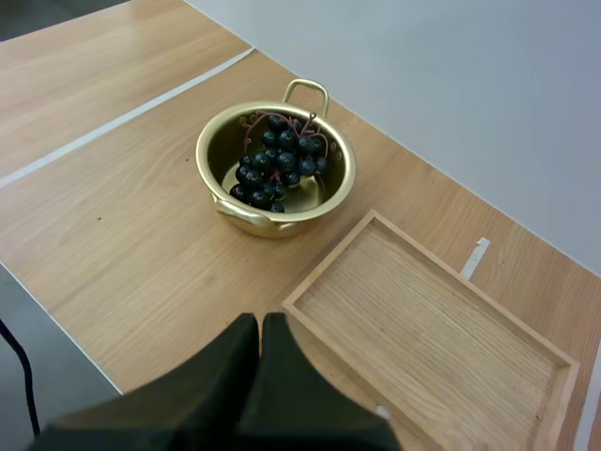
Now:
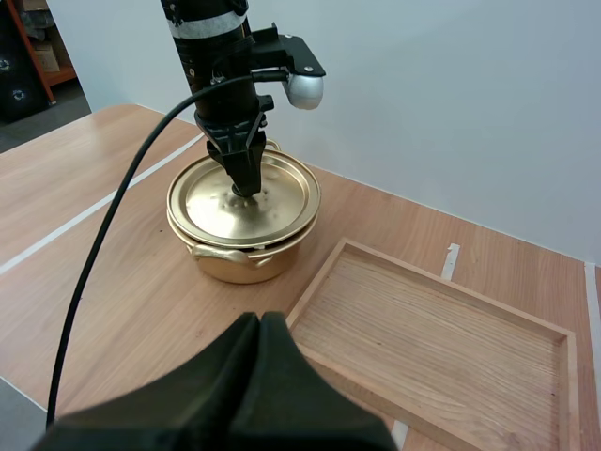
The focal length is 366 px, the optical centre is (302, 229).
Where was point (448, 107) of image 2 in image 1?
[529, 92]
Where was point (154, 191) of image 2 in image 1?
[186, 112]
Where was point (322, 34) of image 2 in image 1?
out of view
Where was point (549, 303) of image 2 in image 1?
[563, 325]
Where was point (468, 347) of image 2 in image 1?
[468, 352]
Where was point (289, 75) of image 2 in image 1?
moved
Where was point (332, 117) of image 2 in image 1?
[394, 70]
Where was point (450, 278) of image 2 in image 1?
[469, 276]
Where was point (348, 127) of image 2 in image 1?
[409, 85]
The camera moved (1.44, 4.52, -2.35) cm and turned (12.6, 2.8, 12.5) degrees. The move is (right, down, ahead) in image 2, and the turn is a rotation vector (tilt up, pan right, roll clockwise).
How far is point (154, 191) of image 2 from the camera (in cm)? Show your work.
Match in image 1: (186, 112)
Lens distortion: small
Corrected for the turn = (186, 112) rotated by (-12.6, -2.8, -12.5) degrees = (157, 223)
Disparity in y = 223 - 191 = 32 px
Pixels from centre = 223 - 229 = -6 px
Depth = (focal length * move down - pixels from centre * move ahead) / disparity = (366 * 4.52 - (-6) * (-2.35)) / 32 = (1654.32 - 14.1) / 32 = 1640.22 / 32 = 51.3 cm
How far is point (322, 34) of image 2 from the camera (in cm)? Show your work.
Match in image 1: out of view, so can't triangulate
Estimated depth: about 45.4 cm
